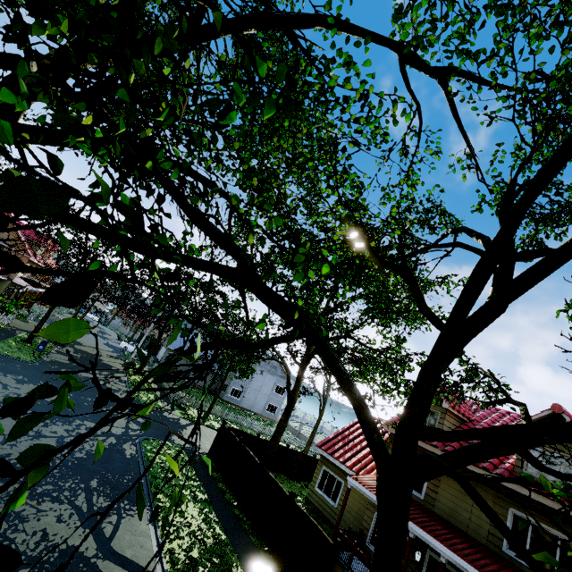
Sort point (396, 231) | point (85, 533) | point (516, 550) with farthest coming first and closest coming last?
point (85, 533) > point (396, 231) > point (516, 550)

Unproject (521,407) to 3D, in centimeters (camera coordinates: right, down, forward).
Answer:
(513, 264, 623)

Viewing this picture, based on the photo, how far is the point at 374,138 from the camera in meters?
8.06

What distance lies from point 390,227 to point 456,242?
1.89 metres

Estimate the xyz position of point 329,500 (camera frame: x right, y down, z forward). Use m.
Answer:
(2.55, 12.66, 16.84)

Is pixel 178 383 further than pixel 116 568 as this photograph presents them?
Yes

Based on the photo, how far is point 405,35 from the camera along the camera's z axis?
4.98 meters

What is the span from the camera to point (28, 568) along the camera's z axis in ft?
21.6

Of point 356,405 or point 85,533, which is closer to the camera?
point 356,405

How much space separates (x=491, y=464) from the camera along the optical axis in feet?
36.9

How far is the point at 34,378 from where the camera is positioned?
1770 centimetres

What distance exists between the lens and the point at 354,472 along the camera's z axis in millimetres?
16500

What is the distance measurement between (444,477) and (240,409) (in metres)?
34.9

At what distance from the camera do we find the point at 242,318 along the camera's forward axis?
26.9 meters

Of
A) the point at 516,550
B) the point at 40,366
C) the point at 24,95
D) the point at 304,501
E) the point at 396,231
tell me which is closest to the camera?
the point at 24,95

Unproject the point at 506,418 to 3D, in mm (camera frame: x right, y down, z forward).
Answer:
(11031, 6646, 14320)

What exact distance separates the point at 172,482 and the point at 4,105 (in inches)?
574

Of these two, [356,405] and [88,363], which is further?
[88,363]

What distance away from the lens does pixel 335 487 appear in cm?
1706

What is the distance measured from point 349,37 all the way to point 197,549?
55.3ft

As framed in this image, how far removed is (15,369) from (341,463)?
20.8m

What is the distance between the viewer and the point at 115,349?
144 ft

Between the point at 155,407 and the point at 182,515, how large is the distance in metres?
14.5
